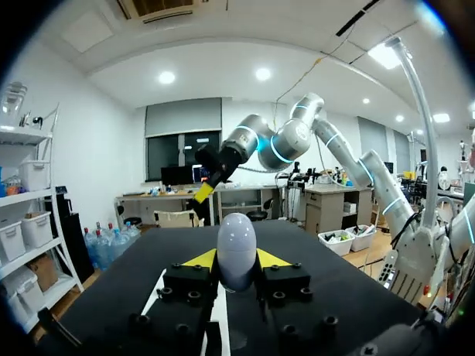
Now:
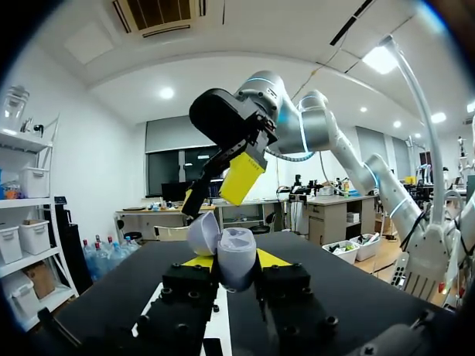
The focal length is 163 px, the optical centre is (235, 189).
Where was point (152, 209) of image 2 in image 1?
[151, 194]
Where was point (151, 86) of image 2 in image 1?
[151, 71]
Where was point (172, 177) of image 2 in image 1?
[172, 161]
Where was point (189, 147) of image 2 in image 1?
[188, 131]
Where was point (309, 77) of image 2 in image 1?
[313, 66]
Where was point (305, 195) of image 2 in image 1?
[303, 182]
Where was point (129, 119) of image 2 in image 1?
[128, 104]
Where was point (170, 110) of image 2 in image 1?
[171, 94]
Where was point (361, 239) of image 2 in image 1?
[357, 230]
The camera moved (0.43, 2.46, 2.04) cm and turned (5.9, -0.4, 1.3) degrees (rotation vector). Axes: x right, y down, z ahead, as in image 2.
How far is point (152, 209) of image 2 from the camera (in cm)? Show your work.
In image 1: (151, 194)
Lens distortion: too large to triangulate
Depth by eye: about 229.5 cm
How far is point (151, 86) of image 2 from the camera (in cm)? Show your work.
In image 1: (151, 71)
Lens distortion: too large to triangulate
Depth by eye: about 170.3 cm
